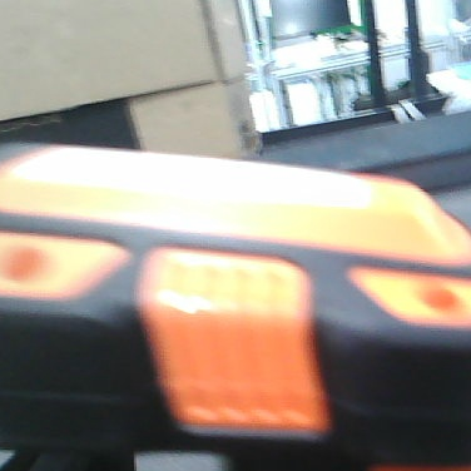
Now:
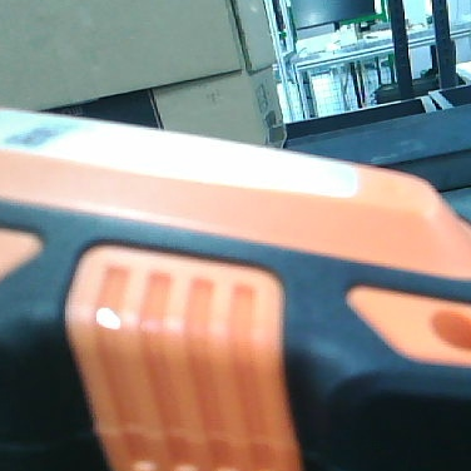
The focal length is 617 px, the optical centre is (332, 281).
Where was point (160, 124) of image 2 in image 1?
[140, 132]
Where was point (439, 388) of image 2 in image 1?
moved
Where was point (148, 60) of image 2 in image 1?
[125, 70]
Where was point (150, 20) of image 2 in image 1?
[127, 32]
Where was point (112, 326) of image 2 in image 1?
moved
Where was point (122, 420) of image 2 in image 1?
moved
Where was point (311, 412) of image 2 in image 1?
moved
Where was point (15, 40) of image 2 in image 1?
out of view
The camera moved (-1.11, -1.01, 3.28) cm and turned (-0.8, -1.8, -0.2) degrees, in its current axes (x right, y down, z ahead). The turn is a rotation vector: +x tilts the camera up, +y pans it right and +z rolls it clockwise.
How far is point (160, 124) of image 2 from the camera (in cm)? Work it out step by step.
Same point in image 1: (140, 132)
Lens distortion: small
With the camera's turn undone = (140, 132) rotated by (0.8, 1.8, 0.2) degrees = (161, 124)
Shift in x = 161 - 160 = 1 px, too small to triangulate
Depth ~ 71.3 cm
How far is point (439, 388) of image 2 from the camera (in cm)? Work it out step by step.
Same point in image 1: it moved, so can't triangulate
Depth ~ 5.7 cm
